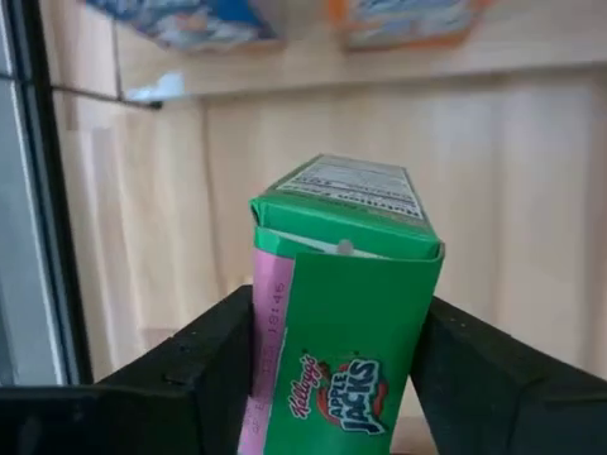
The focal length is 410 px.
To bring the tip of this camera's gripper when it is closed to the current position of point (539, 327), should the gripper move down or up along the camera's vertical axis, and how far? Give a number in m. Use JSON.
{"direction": "down", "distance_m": 0.052}

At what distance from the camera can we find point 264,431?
9.1cm

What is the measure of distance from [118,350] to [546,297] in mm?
356

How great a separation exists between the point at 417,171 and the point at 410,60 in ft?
0.264

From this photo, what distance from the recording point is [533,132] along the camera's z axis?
0.277 metres

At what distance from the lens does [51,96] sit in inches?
13.43

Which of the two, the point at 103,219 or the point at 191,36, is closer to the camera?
the point at 191,36

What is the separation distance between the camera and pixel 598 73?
264 mm

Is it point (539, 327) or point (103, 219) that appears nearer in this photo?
point (539, 327)

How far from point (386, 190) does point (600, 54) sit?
0.196 m

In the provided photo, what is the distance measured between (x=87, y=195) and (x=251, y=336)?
1.047ft

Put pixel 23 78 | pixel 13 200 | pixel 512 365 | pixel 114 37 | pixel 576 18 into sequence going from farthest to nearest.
pixel 13 200 > pixel 23 78 > pixel 114 37 > pixel 576 18 > pixel 512 365

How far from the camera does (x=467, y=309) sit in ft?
0.993

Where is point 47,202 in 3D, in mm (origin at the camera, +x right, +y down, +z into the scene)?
(-220, -21, 344)

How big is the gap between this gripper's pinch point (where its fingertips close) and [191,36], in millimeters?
186

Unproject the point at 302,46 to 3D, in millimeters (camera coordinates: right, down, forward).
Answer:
(-1, -112, 254)

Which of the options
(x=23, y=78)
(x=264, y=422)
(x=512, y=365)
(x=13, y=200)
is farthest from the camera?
(x=13, y=200)

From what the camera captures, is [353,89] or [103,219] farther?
[103,219]

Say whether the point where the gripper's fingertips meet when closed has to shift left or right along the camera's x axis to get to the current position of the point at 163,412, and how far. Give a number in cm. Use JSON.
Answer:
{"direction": "left", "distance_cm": 2.3}

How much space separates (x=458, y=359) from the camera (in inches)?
2.96

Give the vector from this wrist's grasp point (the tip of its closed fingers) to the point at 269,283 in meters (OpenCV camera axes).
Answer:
(-0.014, -0.009, -0.026)

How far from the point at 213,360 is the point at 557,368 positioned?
54mm

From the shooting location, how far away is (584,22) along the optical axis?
0.224 m

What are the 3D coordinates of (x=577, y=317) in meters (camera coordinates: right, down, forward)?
(0.192, 0.063, 0.289)

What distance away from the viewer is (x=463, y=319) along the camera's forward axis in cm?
8.4

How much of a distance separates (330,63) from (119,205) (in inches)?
8.43

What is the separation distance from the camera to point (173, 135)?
1.073 ft
